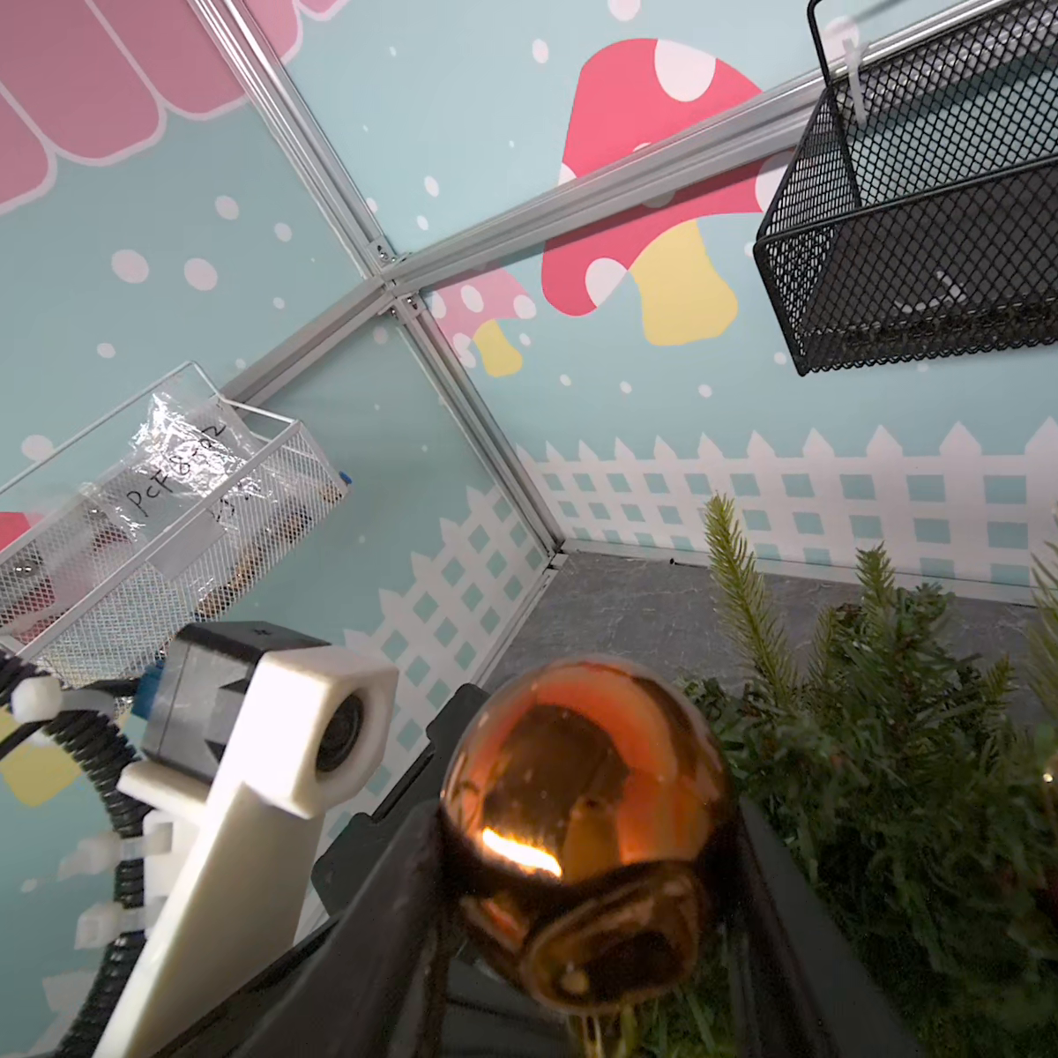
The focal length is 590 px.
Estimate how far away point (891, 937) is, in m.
0.125
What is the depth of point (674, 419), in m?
0.666
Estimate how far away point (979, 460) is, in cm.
50.9
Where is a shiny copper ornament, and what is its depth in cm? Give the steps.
Position in the image: (585, 791)
Edge pixels: (459, 860), (734, 809)
Size in the image = √((734 - 459)² + (860 - 809)²) = 280 px
True size ≈ 3.9 cm
Depth = focal length × true size / size in the image = 590 × 3.9 / 280 = 8.2 cm
